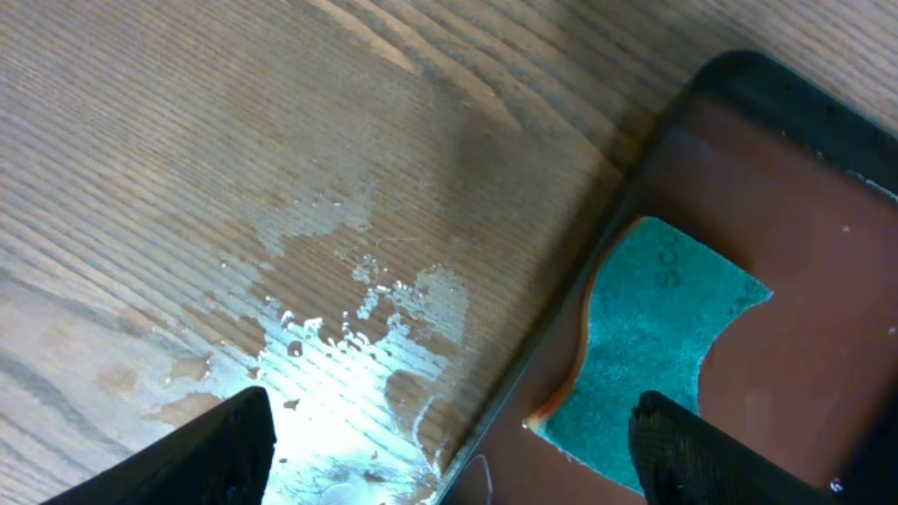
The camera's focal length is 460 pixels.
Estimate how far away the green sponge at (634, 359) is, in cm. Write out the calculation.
Actual size ≈ 11.3 cm
Endpoints: (573, 455), (707, 247)
Apparent size = √((707 - 573)² + (455 - 247)²) = 247 px
Distance from the camera = focal length × actual size / apparent size = 460 × 11.3 / 247 = 21.0 cm
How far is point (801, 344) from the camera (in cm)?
24.0
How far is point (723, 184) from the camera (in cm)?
23.6
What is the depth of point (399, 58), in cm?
23.4
